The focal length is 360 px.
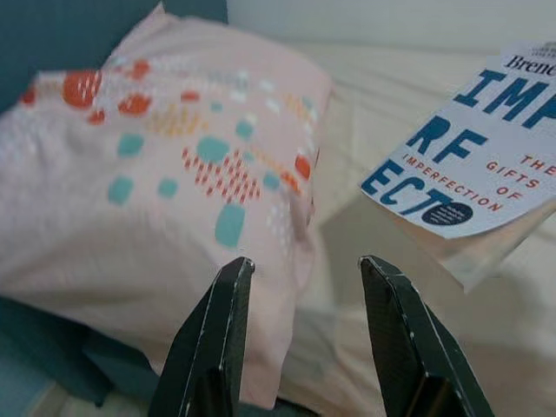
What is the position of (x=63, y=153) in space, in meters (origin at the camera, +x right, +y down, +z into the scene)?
(-0.197, -0.051, 0.320)

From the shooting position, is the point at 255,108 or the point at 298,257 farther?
the point at 255,108

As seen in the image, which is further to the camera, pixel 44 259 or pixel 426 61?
pixel 426 61

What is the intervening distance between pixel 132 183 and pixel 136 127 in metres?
0.07

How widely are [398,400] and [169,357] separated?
0.05 metres

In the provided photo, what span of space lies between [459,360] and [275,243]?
0.24 metres

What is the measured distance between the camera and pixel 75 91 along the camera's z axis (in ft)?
1.19

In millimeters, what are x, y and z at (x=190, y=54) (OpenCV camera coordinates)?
(-128, -221, 503)

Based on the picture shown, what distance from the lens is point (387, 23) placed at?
937mm

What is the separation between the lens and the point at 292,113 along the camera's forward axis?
0.45m

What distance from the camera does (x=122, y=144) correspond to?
318 millimetres

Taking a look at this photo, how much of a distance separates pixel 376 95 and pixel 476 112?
1.441ft

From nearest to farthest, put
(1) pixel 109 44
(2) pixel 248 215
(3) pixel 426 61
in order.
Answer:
(2) pixel 248 215 → (1) pixel 109 44 → (3) pixel 426 61

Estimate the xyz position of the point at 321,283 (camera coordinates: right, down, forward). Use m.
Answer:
(0.043, 0.077, 0.366)

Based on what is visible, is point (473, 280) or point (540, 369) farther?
point (540, 369)

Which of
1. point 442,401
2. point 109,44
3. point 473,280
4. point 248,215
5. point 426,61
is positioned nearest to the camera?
point 442,401

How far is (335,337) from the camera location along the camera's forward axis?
35.9cm

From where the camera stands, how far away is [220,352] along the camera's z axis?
0.07 meters

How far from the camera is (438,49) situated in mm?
951

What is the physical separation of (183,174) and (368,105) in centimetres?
52.3

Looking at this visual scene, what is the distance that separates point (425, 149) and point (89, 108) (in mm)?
340

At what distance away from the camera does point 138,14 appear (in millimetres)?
631

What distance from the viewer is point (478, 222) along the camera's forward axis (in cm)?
26.7
